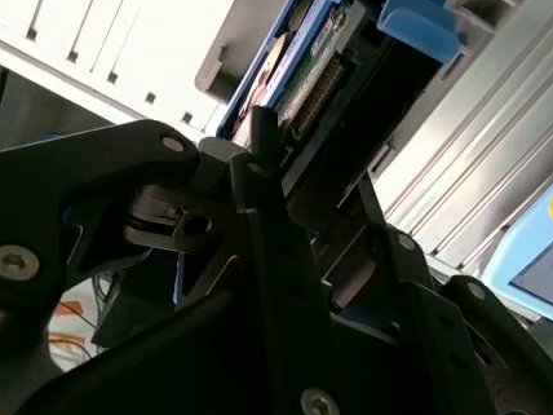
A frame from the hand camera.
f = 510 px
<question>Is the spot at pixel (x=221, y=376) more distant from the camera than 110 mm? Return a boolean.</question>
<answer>False</answer>
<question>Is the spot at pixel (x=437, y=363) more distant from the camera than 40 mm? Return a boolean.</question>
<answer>True</answer>
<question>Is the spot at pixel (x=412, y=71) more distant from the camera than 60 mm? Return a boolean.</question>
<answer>True</answer>
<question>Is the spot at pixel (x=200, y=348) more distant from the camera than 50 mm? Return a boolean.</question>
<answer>True</answer>
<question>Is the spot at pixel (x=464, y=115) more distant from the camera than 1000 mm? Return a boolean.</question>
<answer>False</answer>
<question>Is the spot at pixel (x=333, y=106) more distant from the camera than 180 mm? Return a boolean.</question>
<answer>False</answer>
